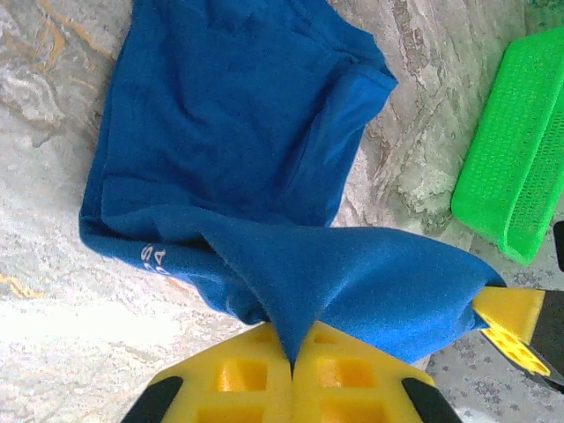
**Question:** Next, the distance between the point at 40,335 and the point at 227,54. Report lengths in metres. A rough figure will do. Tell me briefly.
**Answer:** Taking depth into account, the point at 40,335 and the point at 227,54 are 0.22 metres apart.

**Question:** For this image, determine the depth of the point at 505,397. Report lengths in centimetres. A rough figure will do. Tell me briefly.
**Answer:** The camera is separated from the point at 505,397 by 65 centimetres.

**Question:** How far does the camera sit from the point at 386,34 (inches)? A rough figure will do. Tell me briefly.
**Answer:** The depth of the point at 386,34 is 14 inches.

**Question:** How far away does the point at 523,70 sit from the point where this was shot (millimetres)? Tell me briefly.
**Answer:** The camera sees the point at 523,70 at a depth of 512 millimetres.

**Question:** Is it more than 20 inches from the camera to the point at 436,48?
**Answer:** No

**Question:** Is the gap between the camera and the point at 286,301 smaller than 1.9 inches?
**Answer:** No

